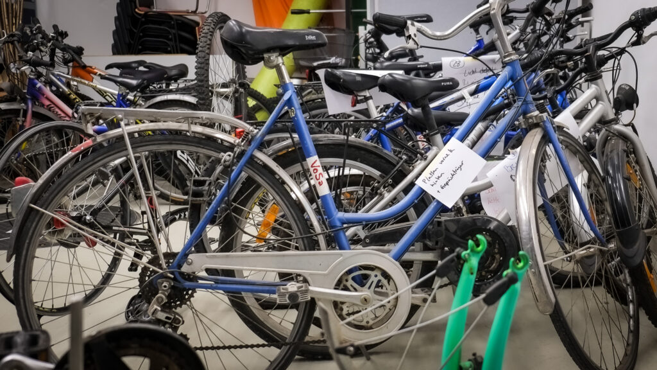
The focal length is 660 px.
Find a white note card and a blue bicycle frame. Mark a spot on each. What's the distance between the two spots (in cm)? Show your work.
White note card: at (502, 187), depth ≈ 138.9 cm
Blue bicycle frame: at (391, 211), depth ≈ 140.7 cm
Difference across the image ≈ 23.6 cm
Depth difference = 140.7 - 138.9 = 1.8 cm
Distance = √(difference across the image² + depth difference²) = √(23.6² + 1.8²) = 23.7 cm
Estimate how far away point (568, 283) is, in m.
1.820
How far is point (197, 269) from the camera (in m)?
1.312
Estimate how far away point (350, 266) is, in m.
1.321
